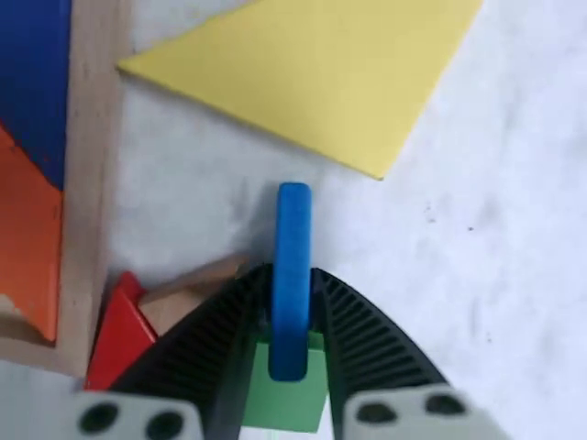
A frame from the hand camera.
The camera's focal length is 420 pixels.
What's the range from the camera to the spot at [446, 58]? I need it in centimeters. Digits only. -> 10.7
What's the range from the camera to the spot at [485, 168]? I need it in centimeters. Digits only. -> 11.8
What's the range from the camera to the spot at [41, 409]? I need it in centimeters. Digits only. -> 15.6
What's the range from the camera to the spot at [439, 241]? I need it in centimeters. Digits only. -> 12.8
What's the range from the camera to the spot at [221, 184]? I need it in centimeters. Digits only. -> 12.3
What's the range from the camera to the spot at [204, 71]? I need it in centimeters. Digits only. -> 11.0
